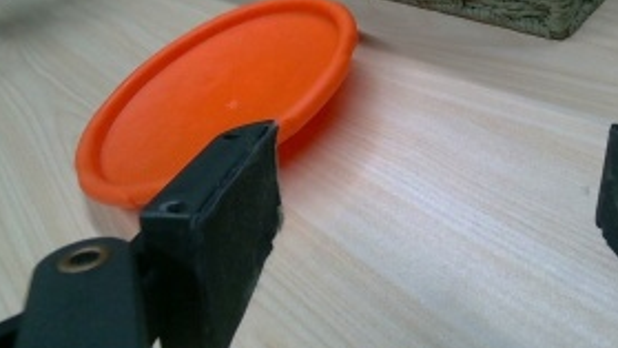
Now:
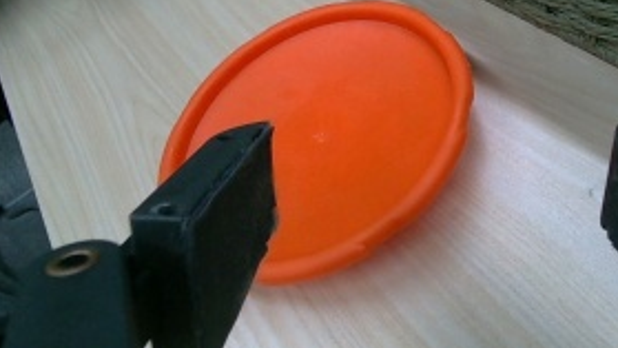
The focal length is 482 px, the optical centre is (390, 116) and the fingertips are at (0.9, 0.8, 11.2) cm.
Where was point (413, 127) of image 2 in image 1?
[312, 78]
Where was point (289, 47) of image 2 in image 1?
[206, 45]
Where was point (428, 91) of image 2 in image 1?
[322, 52]
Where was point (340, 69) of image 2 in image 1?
[251, 54]
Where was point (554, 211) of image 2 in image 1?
[437, 122]
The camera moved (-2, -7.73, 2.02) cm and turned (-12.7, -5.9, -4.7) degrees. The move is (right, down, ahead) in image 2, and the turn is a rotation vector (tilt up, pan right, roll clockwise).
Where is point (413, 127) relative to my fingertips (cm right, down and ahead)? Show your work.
In image 1: (312, 78)
Lens distortion: small
Without the rotation = (312, 78) rotated by (12.7, 5.9, 4.7) degrees = (368, -37)
Disparity in y = -37 - 127 = -164 px
Pixels from centre = -37 - 116 = -153 px
Depth = (focal length × move down - pixels from centre × move ahead) / disparity = (482 × (-7.73) - (-153) × 2.02) / (-164) = (-3725.86 - (-309.06)) / (-164) = -3416.8 / (-164) = 20.8 cm
Right of the camera = (x - centre x) × depth / focal length = (413 - 390) × 20.8 / 482 = 1.0 cm
Down from the camera = (y - centre y) × depth / focal length = (127 - 116) × 20.8 / 482 = 0.5 cm
From the fingertips = (right, down, depth) - fingertips = (1.0, 0.5, 20.8) - (0.9, 0.8, 11.2) = (0.1, -0.3, 9.6) cm
Between the fingers? no
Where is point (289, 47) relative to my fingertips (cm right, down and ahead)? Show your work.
In image 1: (206, 45)
Lens distortion: small
Without the rotation = (206, 45) rotated by (12.7, 5.9, 4.7) degrees = (263, -79)
Disparity in y = -79 - 47 = -126 px
Pixels from centre = -79 - 116 = -195 px
Depth = (focal length × move down - pixels from centre × move ahead) / disparity = (482 × (-7.73) - (-195) × 2.02) / (-126) = (-3725.86 - (-393.9)) / (-126) = -3331.96 / (-126) = 26.4 cm
Right of the camera = (x - centre x) × depth / focal length = (289 - 390) × 26.4 / 482 = -5.5 cm
Down from the camera = (y - centre y) × depth / focal length = (47 - 116) × 26.4 / 482 = -3.8 cm
From the fingertips = (right, down, depth) - fingertips = (-5.5, -3.8, 26.4) - (0.9, 0.8, 11.2) = (-6.4, -4.6, 15.2) cm
Between the fingers? no
